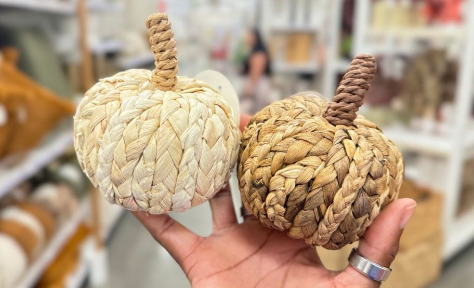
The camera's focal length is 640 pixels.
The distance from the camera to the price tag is 38.1 cm.
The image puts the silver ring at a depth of 34.5 cm.
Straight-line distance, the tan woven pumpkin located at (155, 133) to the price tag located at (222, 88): 7.1 cm.
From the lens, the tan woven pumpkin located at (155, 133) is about 32.4 cm away.
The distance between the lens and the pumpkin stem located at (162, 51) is 33.6 cm.
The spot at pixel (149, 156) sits 32.2 cm from the camera.
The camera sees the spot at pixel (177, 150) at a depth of 32.5 cm.
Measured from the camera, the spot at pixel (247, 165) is 33.8 cm away.
